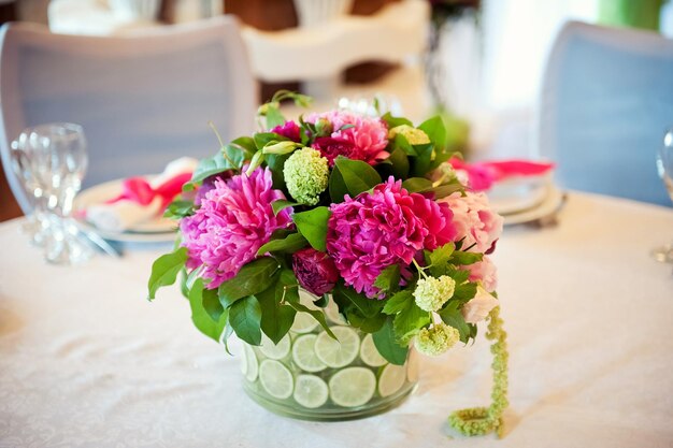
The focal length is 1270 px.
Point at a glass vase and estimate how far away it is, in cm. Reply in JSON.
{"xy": [325, 371], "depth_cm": 137.9}
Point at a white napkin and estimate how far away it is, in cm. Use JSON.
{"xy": [132, 208], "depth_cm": 177.5}
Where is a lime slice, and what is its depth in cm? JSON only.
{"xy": [352, 387], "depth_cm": 138.5}
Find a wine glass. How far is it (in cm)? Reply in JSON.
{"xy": [55, 185], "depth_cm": 177.3}
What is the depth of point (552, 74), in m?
2.33
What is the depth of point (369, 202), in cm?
129.6
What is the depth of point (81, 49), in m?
2.24
